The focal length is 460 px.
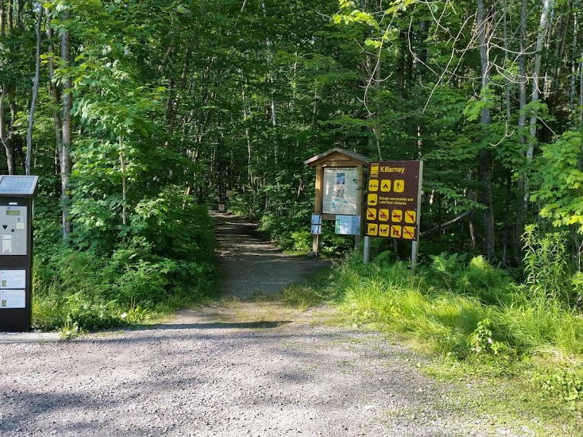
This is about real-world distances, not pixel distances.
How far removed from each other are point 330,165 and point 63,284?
274 inches

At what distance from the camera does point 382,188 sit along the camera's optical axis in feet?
28.1

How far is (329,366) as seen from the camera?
15.0 feet

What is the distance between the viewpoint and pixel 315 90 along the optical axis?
1622 centimetres

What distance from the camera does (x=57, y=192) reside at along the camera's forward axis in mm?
9720

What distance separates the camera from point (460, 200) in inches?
399

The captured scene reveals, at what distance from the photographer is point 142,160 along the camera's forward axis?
715cm

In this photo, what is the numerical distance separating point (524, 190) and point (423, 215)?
280cm

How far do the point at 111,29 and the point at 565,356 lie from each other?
25.4ft

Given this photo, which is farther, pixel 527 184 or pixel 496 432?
pixel 527 184

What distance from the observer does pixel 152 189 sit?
26.3 ft

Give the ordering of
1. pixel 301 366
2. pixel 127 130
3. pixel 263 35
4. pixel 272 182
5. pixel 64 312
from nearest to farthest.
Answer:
pixel 301 366
pixel 64 312
pixel 127 130
pixel 263 35
pixel 272 182

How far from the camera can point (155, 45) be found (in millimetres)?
9510

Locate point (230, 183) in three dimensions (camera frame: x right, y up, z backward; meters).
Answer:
(-4.57, 2.57, -33.94)

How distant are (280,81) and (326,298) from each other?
10.5m

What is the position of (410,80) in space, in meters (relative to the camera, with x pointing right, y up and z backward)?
(3.63, 4.25, -14.53)

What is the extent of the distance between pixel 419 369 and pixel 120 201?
197 inches

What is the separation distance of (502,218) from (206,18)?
482 inches

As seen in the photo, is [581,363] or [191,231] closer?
[581,363]

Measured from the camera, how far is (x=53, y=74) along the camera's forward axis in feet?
26.9

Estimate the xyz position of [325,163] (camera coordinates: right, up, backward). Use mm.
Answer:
(811, 1352, -11401)

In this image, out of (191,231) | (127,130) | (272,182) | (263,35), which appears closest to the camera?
(127,130)

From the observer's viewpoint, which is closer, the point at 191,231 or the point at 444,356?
the point at 444,356
